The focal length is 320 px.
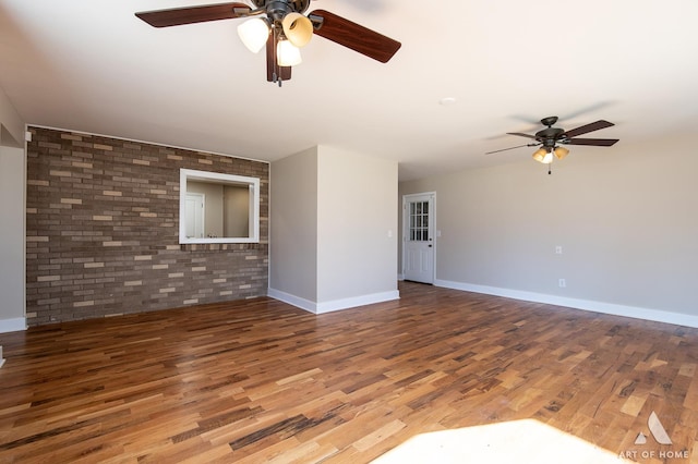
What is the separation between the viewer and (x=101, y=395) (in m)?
2.23

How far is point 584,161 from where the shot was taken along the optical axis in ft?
16.0

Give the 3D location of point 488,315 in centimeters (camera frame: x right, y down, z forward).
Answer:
(193, 116, 448)

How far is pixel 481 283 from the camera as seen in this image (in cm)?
614

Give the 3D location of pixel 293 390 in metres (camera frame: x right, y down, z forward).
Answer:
(-0.40, 1.15, 2.34)

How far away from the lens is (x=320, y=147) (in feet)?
15.0

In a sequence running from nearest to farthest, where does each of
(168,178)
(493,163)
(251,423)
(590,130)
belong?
(251,423)
(590,130)
(168,178)
(493,163)

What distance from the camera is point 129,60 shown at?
232 cm

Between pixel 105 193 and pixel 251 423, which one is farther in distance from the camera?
pixel 105 193

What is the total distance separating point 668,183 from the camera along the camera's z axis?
13.7 feet

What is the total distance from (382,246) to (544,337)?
2598mm

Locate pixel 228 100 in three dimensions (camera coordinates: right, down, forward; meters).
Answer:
(-1.14, -1.24, 3.05)

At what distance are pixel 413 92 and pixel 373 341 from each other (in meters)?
2.47

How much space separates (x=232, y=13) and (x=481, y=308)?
4725 millimetres

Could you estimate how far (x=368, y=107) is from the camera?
3.18 metres

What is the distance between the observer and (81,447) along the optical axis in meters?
1.71

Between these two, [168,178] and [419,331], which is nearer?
[419,331]

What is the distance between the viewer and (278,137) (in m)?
4.23

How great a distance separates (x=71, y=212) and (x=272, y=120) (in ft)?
9.52

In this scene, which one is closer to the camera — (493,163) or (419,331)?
(419,331)

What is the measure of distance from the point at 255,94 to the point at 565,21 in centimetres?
233

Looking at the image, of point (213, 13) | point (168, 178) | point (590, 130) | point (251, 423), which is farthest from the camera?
point (168, 178)

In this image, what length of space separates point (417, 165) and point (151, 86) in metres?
4.24
